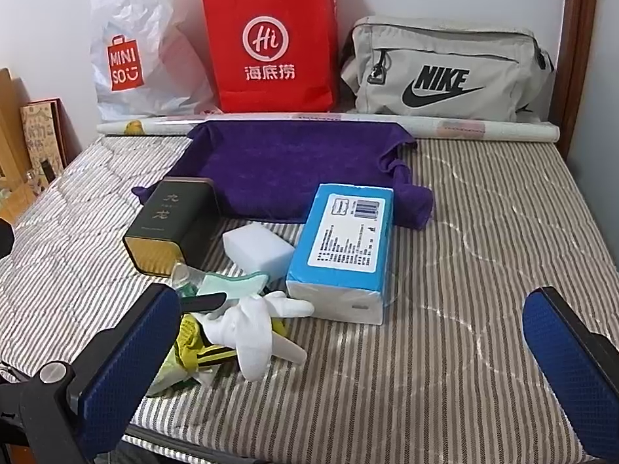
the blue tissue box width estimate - 9.1 cm.
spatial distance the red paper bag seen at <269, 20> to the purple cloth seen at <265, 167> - 26.5 cm.
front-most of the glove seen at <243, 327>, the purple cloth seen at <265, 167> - The glove.
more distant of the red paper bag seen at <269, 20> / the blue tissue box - The red paper bag.
